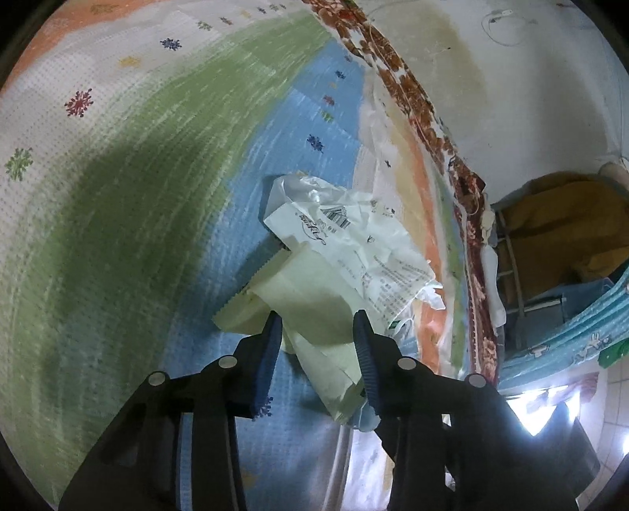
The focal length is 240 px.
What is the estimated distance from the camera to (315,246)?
0.536 ft

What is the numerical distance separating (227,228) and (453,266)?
1.891 feet

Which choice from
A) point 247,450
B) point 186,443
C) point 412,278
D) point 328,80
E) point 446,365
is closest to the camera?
point 186,443

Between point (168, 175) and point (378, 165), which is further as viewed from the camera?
point (378, 165)

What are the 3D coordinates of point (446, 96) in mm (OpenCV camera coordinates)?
(539, -690, 741)

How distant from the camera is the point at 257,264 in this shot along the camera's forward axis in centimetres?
14.9

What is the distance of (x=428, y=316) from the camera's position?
0.349m

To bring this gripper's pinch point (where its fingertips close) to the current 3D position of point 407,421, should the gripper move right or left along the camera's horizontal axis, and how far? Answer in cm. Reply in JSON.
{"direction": "right", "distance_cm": 2.6}

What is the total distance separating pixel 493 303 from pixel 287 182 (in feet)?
3.520

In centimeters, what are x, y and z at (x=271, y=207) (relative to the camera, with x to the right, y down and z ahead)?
(-3.2, -3.6, 16.4)

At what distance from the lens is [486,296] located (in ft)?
2.861

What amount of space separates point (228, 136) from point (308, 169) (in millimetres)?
82

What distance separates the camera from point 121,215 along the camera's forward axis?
9.2cm

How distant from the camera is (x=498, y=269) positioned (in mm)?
1006

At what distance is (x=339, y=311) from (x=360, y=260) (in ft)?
0.173

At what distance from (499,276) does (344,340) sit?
49.80 inches

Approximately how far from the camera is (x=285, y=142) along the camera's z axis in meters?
0.196

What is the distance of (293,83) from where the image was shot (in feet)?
0.760

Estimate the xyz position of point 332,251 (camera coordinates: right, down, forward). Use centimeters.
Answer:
(1.0, -0.6, 16.6)

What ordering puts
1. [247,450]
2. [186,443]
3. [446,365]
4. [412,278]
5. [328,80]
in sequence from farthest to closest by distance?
[446,365] > [328,80] > [412,278] > [247,450] > [186,443]

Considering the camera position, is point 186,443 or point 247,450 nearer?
point 186,443

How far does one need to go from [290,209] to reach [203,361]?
11.2cm

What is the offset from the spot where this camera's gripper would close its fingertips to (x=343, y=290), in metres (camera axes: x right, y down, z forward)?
(0.014, -0.017, 0.006)

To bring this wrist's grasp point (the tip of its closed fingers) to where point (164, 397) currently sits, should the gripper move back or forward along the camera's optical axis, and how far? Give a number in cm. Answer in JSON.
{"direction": "back", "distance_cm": 7.3}

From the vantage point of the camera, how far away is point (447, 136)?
32.28 inches

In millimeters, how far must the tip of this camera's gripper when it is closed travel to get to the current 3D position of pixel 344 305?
18
